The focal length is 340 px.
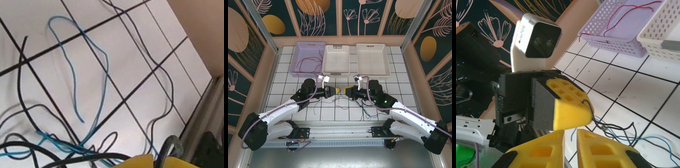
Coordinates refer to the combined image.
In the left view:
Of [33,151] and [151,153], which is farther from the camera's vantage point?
[151,153]

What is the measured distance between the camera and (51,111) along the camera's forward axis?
1.121 ft

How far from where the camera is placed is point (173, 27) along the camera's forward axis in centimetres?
62.7

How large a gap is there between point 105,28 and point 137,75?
8.0cm

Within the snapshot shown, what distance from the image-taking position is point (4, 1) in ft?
1.14

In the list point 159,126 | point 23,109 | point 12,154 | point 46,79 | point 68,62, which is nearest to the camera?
point 12,154

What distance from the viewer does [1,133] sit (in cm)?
29.5

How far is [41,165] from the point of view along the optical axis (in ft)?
1.02

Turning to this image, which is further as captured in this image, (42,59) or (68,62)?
(68,62)

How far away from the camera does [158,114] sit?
47.6 centimetres

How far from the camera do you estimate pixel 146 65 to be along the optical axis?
1.649 feet

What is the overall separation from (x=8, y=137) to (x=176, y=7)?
0.52 metres

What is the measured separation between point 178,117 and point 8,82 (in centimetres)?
28.4

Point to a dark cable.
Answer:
(170,146)

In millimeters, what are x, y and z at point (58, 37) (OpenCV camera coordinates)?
(-59, -53, 388)

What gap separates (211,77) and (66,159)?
1.419 feet

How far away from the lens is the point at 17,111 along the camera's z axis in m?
0.31

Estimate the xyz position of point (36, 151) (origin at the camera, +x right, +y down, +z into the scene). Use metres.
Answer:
(-0.065, 0.059, 0.313)
